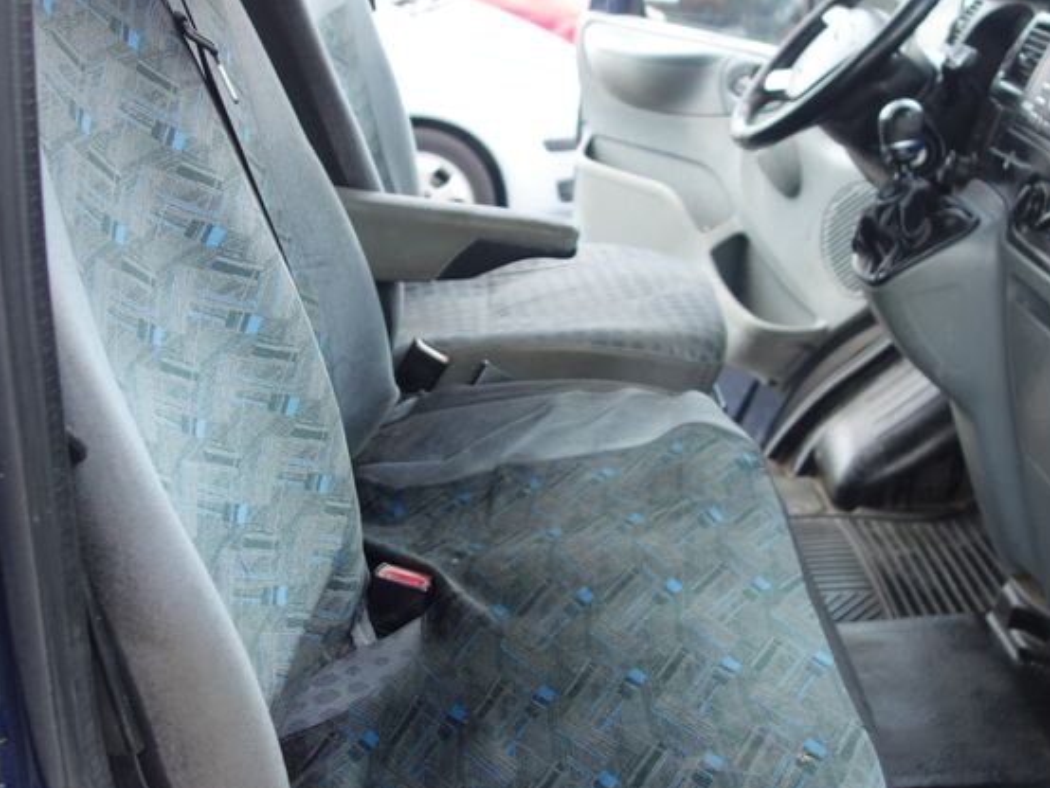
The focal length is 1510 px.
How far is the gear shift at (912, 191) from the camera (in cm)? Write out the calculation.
Opposite edges: (912, 97), (875, 286)
True span ~ 21.2 cm
Span in the image = sqrt((912 - 875)**2 + (286 - 97)**2) = 193 px
Depth = focal length * true span / span in the image = 1510 * 21.2 / 193 = 165.9 cm
